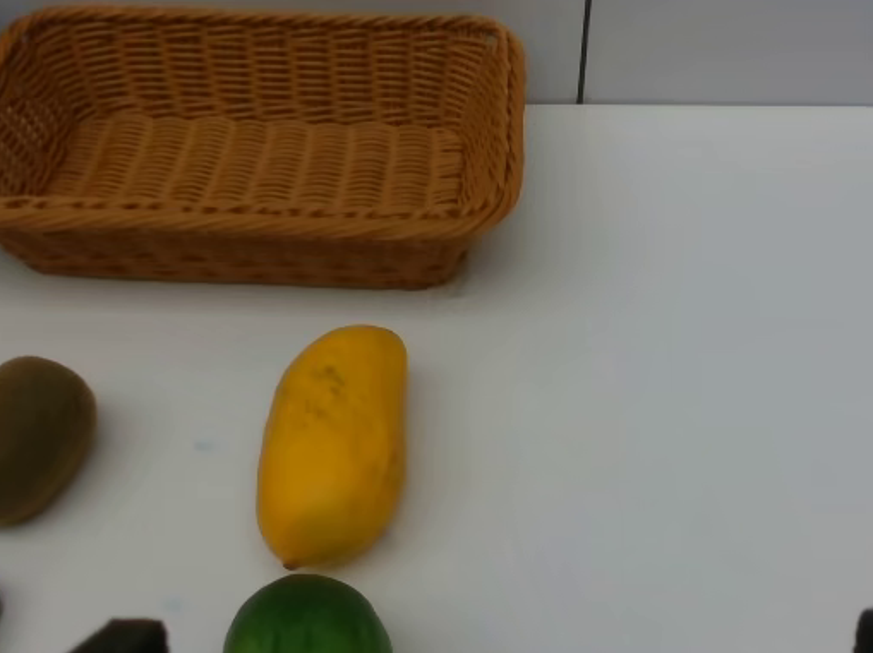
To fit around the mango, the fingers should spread six centimetres.
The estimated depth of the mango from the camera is forty-one centimetres.
